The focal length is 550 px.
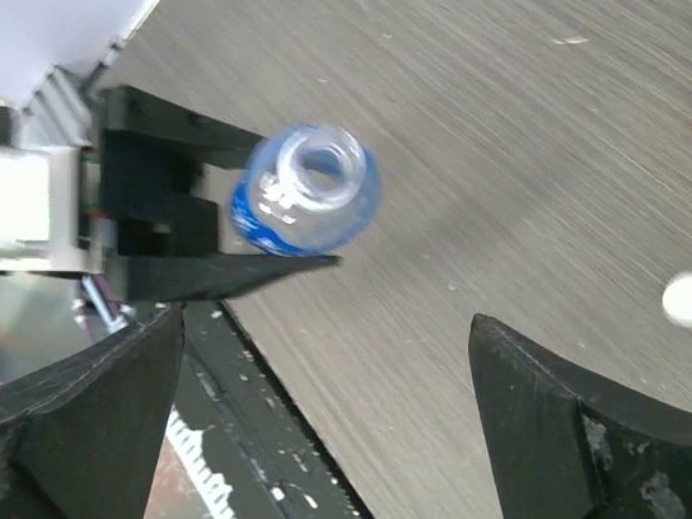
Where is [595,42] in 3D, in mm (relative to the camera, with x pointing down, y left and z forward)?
(-167, -192, 425)

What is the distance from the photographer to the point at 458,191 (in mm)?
456

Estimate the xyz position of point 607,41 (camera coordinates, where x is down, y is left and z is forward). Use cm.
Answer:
(-16.6, -19.9, 42.1)

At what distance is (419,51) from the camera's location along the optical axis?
1.610 ft

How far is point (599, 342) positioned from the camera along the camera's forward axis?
39.4 cm

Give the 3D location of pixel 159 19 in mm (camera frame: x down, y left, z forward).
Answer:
(-286, 223, 648)

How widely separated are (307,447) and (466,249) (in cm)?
22.0

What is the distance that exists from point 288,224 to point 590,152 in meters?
0.287

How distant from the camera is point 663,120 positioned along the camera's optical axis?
0.397 meters

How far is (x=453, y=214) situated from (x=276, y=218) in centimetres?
25.4

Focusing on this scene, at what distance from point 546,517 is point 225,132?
0.240 metres

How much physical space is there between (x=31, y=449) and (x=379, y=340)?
1.315 feet

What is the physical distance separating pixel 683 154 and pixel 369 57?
10.75 inches

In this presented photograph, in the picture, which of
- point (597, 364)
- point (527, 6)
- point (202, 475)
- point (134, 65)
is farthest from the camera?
point (134, 65)

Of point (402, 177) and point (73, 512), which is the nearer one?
point (73, 512)

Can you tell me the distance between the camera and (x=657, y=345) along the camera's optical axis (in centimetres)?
37.9

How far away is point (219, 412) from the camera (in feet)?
1.727

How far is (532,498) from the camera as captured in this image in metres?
0.102

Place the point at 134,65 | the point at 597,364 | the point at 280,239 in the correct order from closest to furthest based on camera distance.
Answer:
the point at 280,239
the point at 597,364
the point at 134,65

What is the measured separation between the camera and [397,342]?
0.460 metres

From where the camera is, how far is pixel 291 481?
48.4 centimetres

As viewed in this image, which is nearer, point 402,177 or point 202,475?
point 402,177

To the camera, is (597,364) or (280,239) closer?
(280,239)
